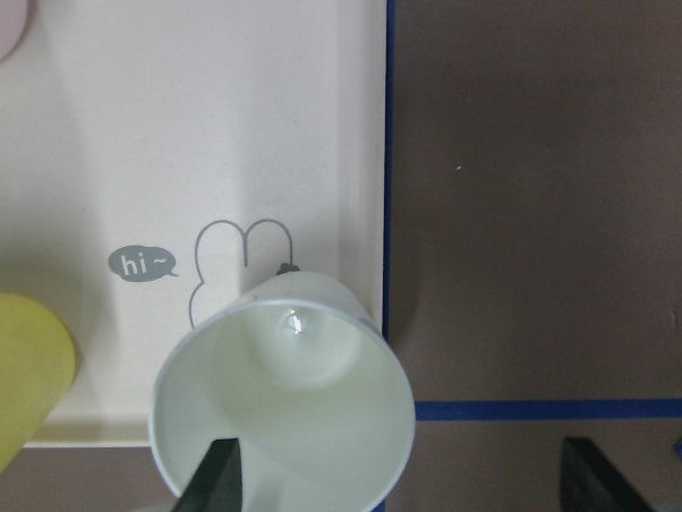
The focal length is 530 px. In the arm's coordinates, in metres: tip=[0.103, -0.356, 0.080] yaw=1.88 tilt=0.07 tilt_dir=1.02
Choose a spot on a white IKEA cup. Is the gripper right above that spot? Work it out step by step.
White IKEA cup: pixel (290, 372)
Spot straight below the gripper: (406, 448)
Gap right in the image ≈ -0.044 m
Gap up in the image ≈ -0.006 m (measured parallel to the ground, though from here the point appears above the landing spot)
Image right, in the arm's axes = (cos(yaw), sin(yaw)) = (cos(1.88), sin(1.88)) = (-0.304, 0.953)
Image up, in the arm's axes = (-sin(yaw), cos(yaw)) = (-0.953, -0.304)
Move = gap right × image right + gap up × image up = -0.044 × (-0.304, 0.953) + (-0.006) × (-0.953, -0.304) = (0.019, -0.040) m
Target = tip + move = (0.103, -0.356) + (0.019, -0.040) = (0.122, -0.396) m
Distance to move = √(0.019² + (-0.040)²) = 0.044 m
Lined up (within 0.02 m)? 0.044 ≥ 0.02, so no
